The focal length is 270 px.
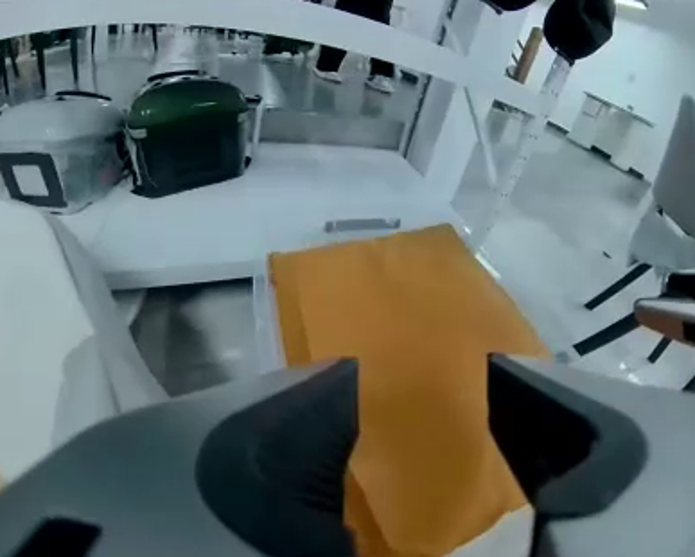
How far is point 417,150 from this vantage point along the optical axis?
101.6 centimetres

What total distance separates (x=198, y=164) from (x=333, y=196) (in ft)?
1.18

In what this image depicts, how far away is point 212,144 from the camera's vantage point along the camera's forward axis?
62.4 centimetres

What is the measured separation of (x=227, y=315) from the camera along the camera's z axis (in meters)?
0.66

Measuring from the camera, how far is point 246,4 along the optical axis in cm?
23.9

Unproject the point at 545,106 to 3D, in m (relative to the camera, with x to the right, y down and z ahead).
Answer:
(0.436, -0.390, 0.426)

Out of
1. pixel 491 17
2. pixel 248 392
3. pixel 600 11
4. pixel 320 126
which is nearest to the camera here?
pixel 248 392

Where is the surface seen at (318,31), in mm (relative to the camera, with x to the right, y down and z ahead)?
(-61, -319, 279)

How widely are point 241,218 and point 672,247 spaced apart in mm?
947

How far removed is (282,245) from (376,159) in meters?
0.60

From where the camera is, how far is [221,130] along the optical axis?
2.007 ft

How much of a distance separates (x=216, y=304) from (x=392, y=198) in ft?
1.82

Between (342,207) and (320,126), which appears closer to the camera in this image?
(342,207)

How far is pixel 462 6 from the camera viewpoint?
593 millimetres

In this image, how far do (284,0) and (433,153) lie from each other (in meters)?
0.85

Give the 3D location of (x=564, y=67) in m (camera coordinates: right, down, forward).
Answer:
(0.439, -0.447, 0.338)

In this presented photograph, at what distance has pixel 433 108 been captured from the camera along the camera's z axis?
0.88 meters

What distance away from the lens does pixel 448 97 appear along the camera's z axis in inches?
31.68

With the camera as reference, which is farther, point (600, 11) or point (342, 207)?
point (342, 207)

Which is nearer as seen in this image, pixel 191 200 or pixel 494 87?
pixel 494 87

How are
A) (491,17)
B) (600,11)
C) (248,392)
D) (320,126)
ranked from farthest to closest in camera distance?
1. (320,126)
2. (491,17)
3. (600,11)
4. (248,392)

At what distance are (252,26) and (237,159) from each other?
0.46 metres

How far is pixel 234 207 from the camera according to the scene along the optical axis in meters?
0.65
